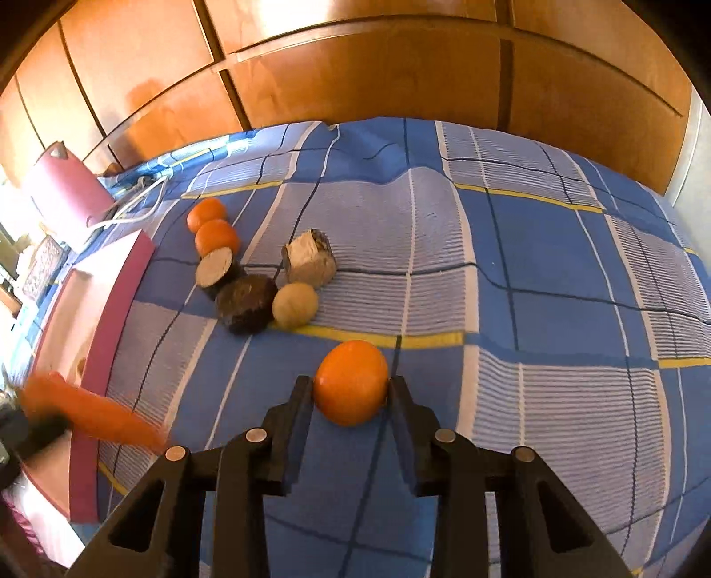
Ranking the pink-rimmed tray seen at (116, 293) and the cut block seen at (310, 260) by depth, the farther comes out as the pink-rimmed tray.
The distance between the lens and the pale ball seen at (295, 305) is 157 millimetres.
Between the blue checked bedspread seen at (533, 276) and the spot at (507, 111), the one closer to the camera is the blue checked bedspread seen at (533, 276).
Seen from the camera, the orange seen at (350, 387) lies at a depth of 110 millimetres.
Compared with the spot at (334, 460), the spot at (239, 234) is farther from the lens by 114 millimetres.
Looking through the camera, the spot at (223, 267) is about 176 millimetres away.
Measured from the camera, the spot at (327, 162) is 255 millimetres away.
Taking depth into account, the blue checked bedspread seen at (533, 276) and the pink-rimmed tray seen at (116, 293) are 348 millimetres apart.
